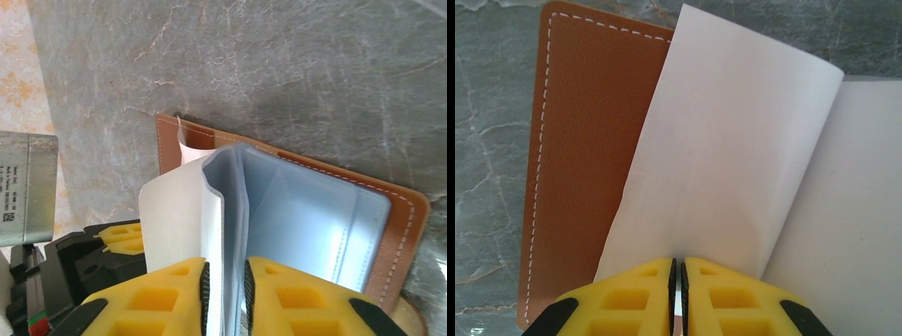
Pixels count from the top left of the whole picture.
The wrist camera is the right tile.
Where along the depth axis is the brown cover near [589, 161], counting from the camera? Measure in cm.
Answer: Around 8.3cm.
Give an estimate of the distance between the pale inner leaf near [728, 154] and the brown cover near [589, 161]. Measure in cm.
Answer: Around 4.2cm.
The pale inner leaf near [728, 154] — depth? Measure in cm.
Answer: Around 8.4cm.
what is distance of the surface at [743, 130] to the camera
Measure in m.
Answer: Around 0.082m.
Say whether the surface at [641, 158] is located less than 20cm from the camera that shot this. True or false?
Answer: True.
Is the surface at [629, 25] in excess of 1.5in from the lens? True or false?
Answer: True.
